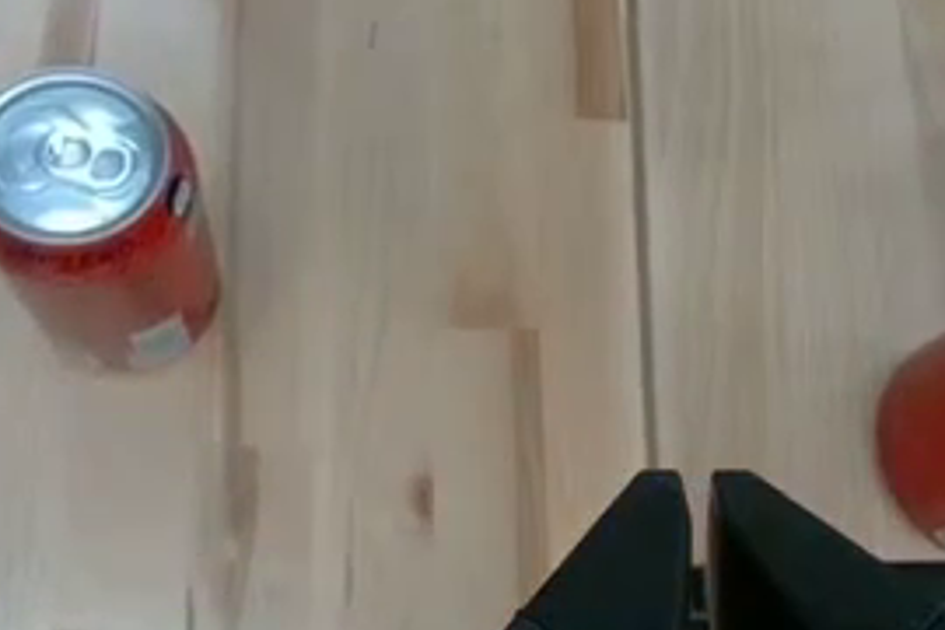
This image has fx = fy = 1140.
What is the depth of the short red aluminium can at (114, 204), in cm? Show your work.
Actual size ≈ 6.1 cm
Edges: (13, 283), (188, 148)
Size in pixels = √((188 − 13)² + (283 − 148)²) = 221 px
Distance from the camera = focal length × actual size / size in pixels = 1140 × 6.1 / 221 = 31.5 cm
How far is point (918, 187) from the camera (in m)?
0.35
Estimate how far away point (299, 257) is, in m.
0.45
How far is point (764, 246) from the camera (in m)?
0.33
